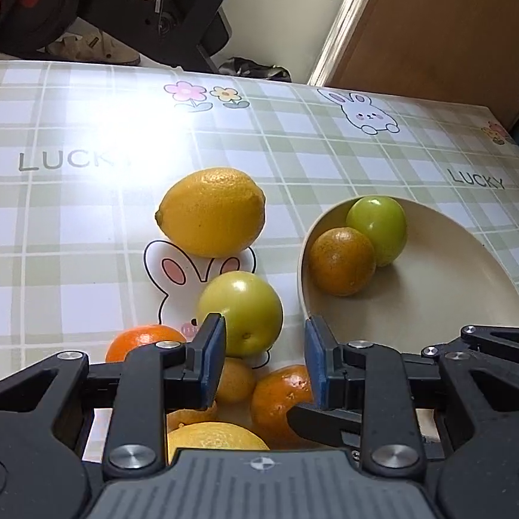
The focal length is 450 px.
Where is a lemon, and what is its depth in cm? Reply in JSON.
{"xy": [214, 213], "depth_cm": 24.7}
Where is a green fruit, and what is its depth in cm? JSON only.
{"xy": [377, 216], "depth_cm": 29.3}
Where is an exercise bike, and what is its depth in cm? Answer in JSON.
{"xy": [160, 11], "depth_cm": 92.4}
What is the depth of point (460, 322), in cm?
30.3
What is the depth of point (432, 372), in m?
0.096
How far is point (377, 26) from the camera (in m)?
0.598
